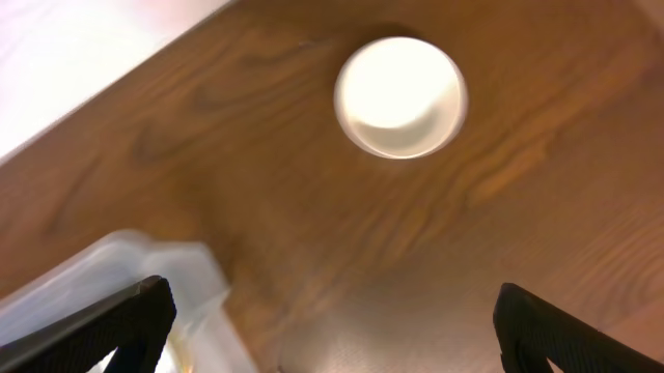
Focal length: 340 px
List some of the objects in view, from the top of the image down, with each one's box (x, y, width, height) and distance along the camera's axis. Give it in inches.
- white bowl: [334, 37, 133, 122], 14.4 in
- clear plastic container: [0, 231, 256, 142], 14.6 in

